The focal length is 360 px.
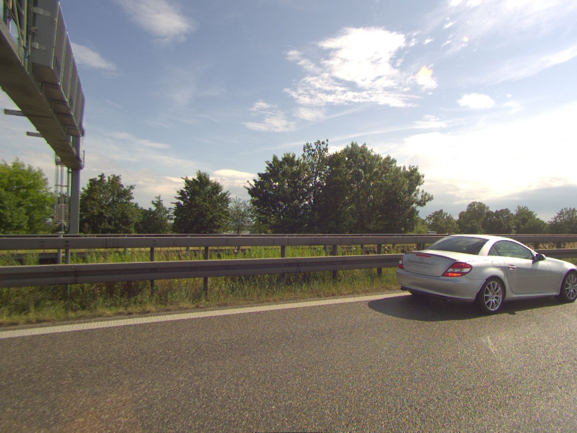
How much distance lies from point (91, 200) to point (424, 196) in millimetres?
36425

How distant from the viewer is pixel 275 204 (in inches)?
1493

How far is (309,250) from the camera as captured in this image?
349 inches

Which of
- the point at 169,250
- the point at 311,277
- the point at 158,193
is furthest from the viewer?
the point at 158,193

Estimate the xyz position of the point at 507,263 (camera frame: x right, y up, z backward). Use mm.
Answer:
(3859, -802, -6131)

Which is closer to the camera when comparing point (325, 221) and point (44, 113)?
point (44, 113)

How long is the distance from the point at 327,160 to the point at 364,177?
408 cm

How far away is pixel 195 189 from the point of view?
39.9 meters

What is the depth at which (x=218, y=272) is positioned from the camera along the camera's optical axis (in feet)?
22.1

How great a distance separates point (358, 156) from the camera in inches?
1413

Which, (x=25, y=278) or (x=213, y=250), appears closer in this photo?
(x=25, y=278)

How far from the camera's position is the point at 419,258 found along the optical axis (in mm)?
5951

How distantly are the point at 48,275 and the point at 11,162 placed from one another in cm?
3770

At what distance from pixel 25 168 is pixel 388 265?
4178 cm

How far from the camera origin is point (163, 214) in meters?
77.8

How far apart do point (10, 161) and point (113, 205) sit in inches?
376

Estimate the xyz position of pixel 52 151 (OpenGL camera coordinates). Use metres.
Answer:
(-15.04, 3.99, -23.12)

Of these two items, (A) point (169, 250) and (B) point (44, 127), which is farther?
(B) point (44, 127)

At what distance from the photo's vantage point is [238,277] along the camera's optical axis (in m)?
8.00

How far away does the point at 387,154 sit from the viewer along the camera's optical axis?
36.7m

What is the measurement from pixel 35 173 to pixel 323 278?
37645 millimetres

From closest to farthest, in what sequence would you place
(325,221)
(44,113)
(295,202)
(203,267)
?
(203,267)
(44,113)
(295,202)
(325,221)

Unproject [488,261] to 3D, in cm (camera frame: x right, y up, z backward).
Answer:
(345, -75, -602)
